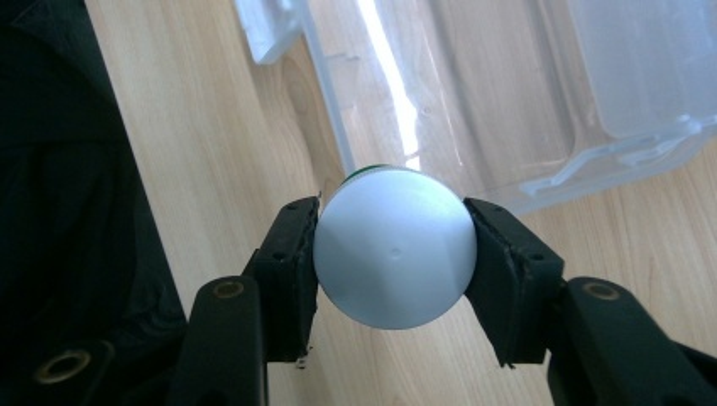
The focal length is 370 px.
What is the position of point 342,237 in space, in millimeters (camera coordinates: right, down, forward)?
(-4, 8, 88)

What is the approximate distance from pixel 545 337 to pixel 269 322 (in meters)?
0.056

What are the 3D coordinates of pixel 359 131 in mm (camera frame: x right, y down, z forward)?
(1, -54, 280)

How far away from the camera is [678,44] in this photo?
289mm

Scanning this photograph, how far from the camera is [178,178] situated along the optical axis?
0.277m

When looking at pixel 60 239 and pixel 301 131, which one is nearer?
pixel 301 131

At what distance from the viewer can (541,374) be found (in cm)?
28.5

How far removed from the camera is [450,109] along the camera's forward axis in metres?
0.282

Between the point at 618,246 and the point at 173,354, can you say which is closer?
the point at 173,354

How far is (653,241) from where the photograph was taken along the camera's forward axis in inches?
11.31

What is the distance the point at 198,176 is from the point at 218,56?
92 millimetres

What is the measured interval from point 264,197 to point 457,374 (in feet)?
0.661

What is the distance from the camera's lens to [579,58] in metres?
0.285

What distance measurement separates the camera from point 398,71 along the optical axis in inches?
11.03

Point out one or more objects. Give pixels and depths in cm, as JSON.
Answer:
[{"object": "white-capped bottle", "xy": [393, 246], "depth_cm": 8.7}]

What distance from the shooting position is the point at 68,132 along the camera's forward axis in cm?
30.6

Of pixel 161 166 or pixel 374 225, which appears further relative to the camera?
pixel 161 166

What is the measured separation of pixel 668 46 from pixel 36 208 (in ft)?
1.707
